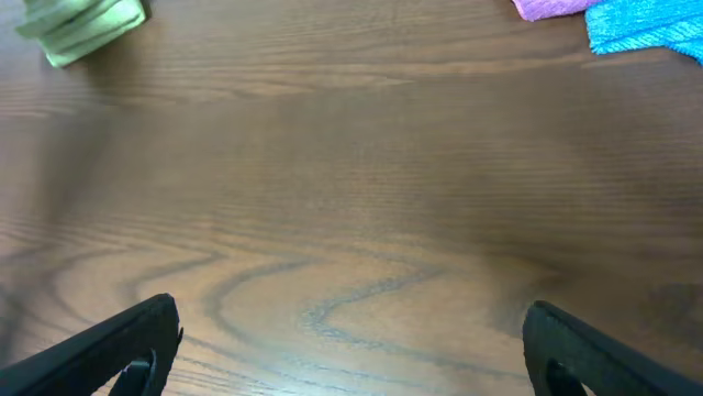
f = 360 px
Relative move from jaws to the cloth at (x=643, y=23)? A rough figure will do.
right: 9 inches; up: 3 inches; forward: 9 inches
